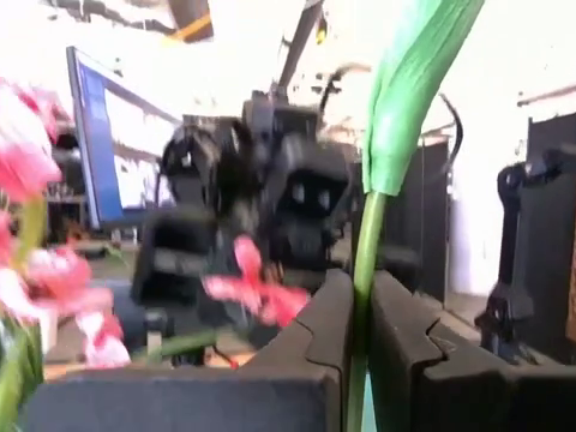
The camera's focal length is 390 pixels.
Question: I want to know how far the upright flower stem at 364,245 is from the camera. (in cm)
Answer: 9.4 centimeters

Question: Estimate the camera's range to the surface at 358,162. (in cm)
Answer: 24.9 centimeters

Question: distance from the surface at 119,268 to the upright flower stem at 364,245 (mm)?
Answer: 1062 millimeters

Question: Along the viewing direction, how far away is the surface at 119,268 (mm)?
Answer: 1045 millimeters

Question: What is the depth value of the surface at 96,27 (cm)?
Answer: 379.9 centimeters

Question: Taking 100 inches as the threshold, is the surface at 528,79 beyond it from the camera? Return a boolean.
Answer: true

